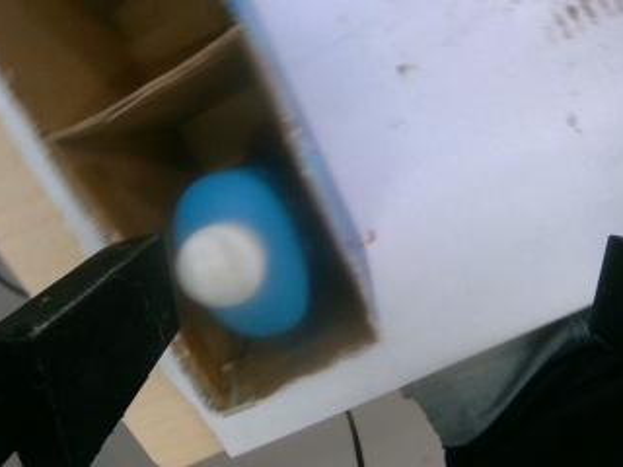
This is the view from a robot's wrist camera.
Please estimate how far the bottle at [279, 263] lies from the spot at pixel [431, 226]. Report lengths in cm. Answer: 20.4 cm
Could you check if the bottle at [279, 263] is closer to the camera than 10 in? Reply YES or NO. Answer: YES
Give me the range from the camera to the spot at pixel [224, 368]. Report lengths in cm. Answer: 23.0 cm
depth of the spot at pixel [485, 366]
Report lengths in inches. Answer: 18.8 in
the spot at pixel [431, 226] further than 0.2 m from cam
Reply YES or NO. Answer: YES
